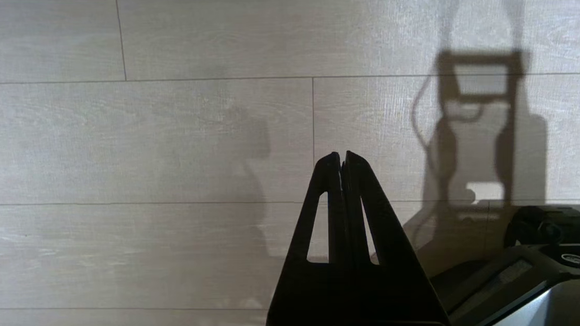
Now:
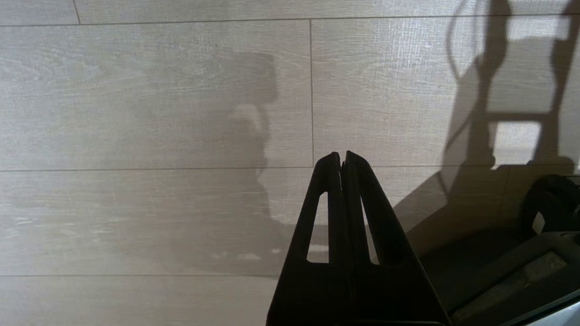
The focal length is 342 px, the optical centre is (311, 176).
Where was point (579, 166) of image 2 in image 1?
[550, 201]
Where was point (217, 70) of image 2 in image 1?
[235, 117]
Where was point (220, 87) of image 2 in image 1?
[236, 131]
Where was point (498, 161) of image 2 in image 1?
[478, 196]
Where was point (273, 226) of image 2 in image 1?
[277, 258]
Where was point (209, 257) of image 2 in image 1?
[216, 289]
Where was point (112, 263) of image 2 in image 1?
[123, 296]
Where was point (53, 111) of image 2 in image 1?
[92, 151]
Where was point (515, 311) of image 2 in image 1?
[492, 309]
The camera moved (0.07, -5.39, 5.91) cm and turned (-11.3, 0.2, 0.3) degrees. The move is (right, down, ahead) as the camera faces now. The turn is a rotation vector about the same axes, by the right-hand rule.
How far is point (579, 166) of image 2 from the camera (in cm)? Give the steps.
In image 1: (550, 201)
Lens distortion: small
Corrected for the turn = (550, 201) rotated by (11.3, -0.2, -0.3) degrees = (549, 132)
Shift in y = 132 - 166 = -34 px
Pixels from centre = 132 - 176 = -44 px
Depth = (focal length × move down - pixels from centre × move ahead) / shift = (342 × (-5.39) - (-44) × 5.91) / (-34) = (-1843.38 - (-260.04)) / (-34) = -1583.34 / (-34) = 46.6 cm
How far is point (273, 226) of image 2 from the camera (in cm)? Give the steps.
In image 1: (277, 258)
Lens distortion: small
Corrected for the turn = (277, 258) rotated by (11.3, -0.2, -0.3) degrees = (277, 189)
Shift in y = 189 - 226 = -37 px
Pixels from centre = 189 - 176 = 13 px
Depth = (focal length × move down - pixels from centre × move ahead) / shift = (342 × (-5.39) - 13 × 5.91) / (-37) = (-1843.38 - 76.83) / (-37) = -1920.21 / (-37) = 51.9 cm
